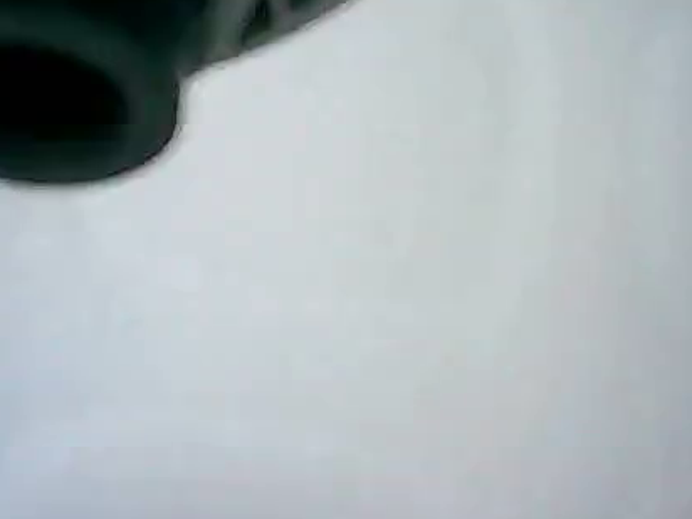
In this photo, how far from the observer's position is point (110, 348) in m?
0.222

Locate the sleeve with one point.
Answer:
(19, 91)

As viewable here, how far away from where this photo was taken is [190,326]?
0.218m

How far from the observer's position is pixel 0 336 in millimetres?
224

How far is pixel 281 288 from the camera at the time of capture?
0.212 m
